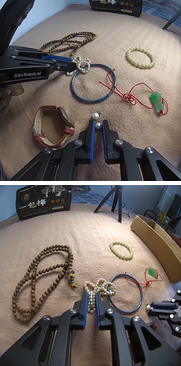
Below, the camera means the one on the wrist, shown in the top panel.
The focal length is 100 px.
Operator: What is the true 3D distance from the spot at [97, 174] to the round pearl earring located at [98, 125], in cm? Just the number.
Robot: 6.3
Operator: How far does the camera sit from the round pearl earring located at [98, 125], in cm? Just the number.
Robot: 11.7
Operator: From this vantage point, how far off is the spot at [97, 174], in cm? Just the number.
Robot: 8.7
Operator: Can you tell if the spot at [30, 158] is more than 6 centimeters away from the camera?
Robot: yes
